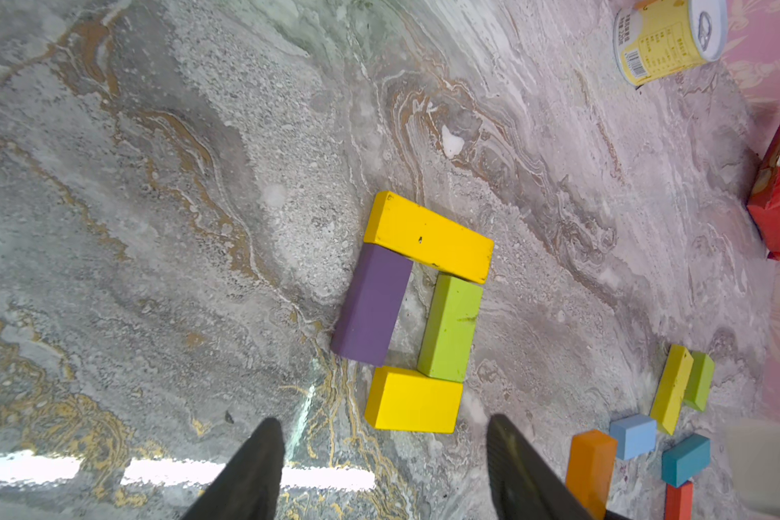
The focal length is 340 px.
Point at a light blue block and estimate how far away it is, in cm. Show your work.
Location: (632, 430)
Edge pixels: (629, 417), (641, 454)
Apparent size = √((641 - 629)² + (454 - 417)²) = 39 px
True size ≈ 3.6 cm
Depth = focal length × true size / apparent size = 340 × 3.6 / 39 = 31.4 cm
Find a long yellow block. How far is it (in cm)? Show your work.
Location: (405, 228)
Edge pixels: (421, 262), (439, 215)
Apparent size = √((439 - 421)² + (262 - 215)²) = 50 px
True size ≈ 3.0 cm
Depth = focal length × true size / apparent size = 340 × 3.0 / 50 = 20.4 cm
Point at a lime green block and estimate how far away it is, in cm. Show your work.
Location: (449, 332)
Edge pixels: (427, 323), (473, 333)
Apparent size = √((473 - 427)² + (333 - 323)²) = 47 px
True size ≈ 3.2 cm
Depth = focal length × true size / apparent size = 340 × 3.2 / 47 = 23.1 cm
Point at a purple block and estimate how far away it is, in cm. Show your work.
Location: (374, 298)
Edge pixels: (346, 296), (398, 312)
Apparent size = √((398 - 346)² + (312 - 296)²) = 54 px
True size ≈ 3.2 cm
Depth = focal length × true size / apparent size = 340 × 3.2 / 54 = 20.1 cm
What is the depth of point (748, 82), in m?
0.498
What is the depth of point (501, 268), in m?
0.263
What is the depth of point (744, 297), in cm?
52.5
